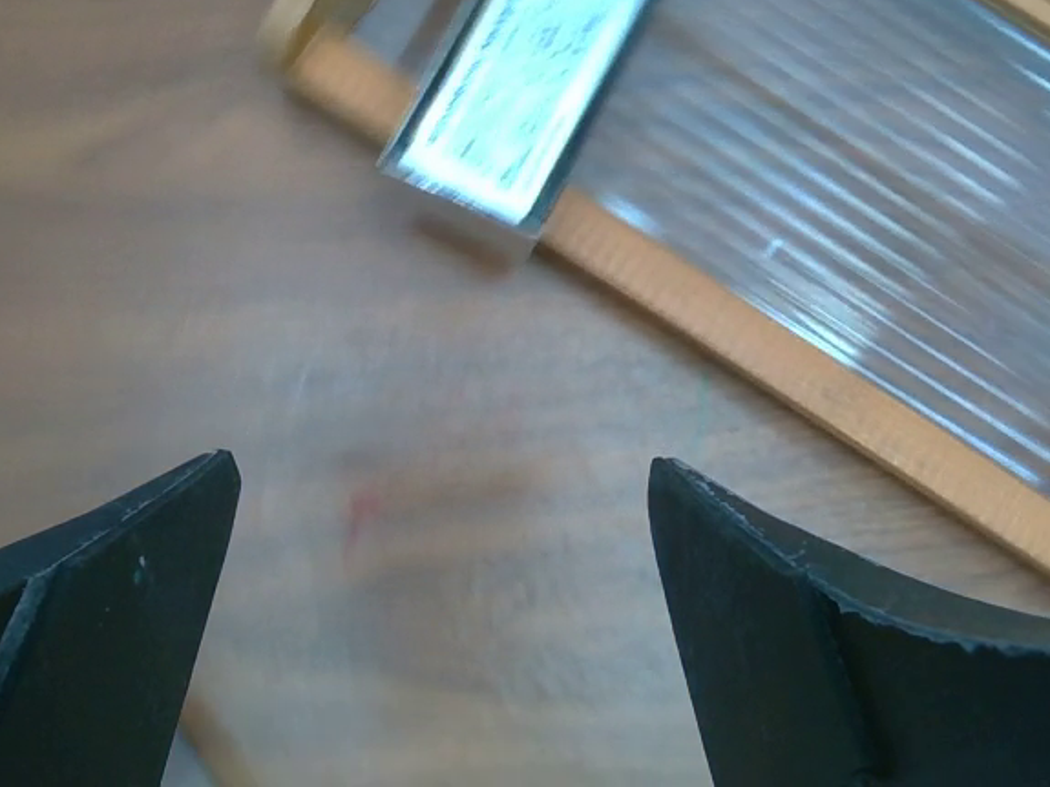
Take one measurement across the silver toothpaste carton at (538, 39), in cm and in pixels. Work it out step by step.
Real span: about 4.8 cm
Opposite edges: (461, 0), (612, 77)
Apparent span = sqrt((612 - 461)^2 + (77 - 0)^2) = 169 px
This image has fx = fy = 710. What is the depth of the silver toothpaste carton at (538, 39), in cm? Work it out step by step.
Distance = focal length * real span / apparent span = 710 * 4.8 / 169 = 20.2 cm
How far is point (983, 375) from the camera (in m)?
0.259
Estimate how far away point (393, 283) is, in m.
0.253
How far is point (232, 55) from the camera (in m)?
0.257
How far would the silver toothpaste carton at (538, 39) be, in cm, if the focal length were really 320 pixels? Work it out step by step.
Distance = focal length * real span / apparent span = 320 * 4.8 / 169 = 9.1 cm
